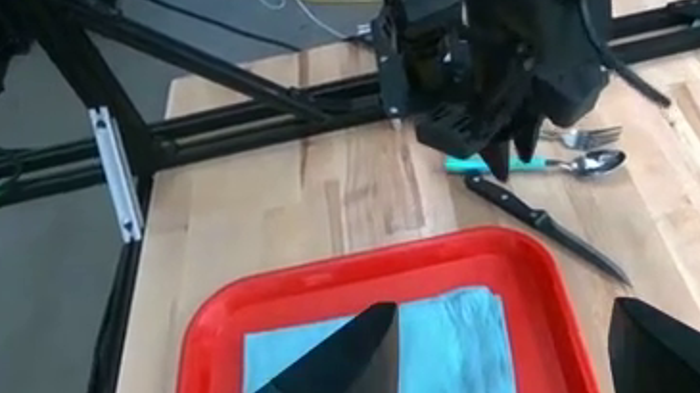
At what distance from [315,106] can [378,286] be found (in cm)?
26.5

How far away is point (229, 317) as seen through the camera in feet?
2.040

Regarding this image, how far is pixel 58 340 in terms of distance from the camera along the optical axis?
1761 mm

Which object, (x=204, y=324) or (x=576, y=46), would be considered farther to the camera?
(x=204, y=324)

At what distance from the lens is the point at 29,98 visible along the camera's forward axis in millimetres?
2691

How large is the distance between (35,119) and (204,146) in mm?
2046

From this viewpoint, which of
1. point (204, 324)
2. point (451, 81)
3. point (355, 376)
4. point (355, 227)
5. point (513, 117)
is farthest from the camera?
point (451, 81)

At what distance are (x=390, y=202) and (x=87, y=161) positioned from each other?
40.4 centimetres

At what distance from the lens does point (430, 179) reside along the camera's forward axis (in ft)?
2.254

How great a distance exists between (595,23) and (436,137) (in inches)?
5.90

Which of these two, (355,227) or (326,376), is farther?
(355,227)

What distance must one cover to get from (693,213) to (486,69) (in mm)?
272

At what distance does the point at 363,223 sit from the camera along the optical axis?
0.669m

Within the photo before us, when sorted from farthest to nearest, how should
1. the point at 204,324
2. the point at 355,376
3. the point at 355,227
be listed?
the point at 355,227 → the point at 204,324 → the point at 355,376

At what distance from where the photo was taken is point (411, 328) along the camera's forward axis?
21.74 inches

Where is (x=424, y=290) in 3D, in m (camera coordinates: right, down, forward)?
(0.072, 0.089, 0.587)

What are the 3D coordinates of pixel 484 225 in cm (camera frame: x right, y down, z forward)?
(13.8, 2.9, 62.3)

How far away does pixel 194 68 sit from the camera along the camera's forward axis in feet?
2.325

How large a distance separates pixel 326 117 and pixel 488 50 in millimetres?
337

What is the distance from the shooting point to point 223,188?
2.502 feet

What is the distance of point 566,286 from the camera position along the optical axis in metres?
0.551

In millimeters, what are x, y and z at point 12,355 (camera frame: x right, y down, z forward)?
(-877, 421, 1767)

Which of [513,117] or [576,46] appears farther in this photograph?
[513,117]
